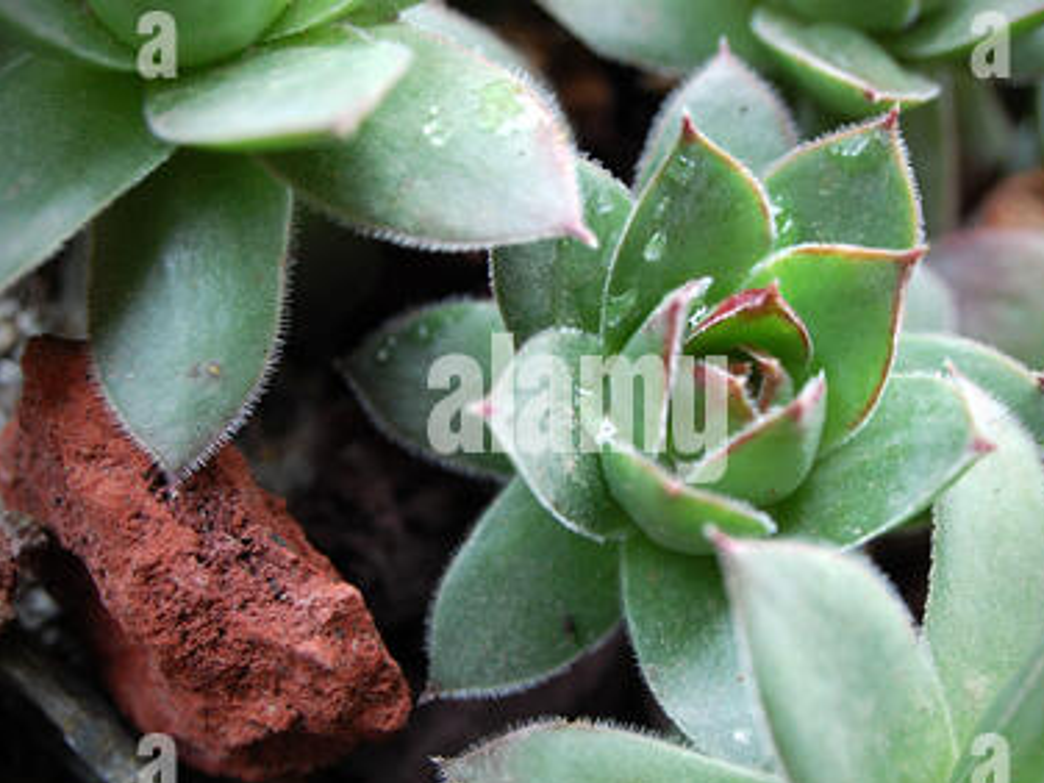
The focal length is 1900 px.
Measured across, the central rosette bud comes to 0.02 m.
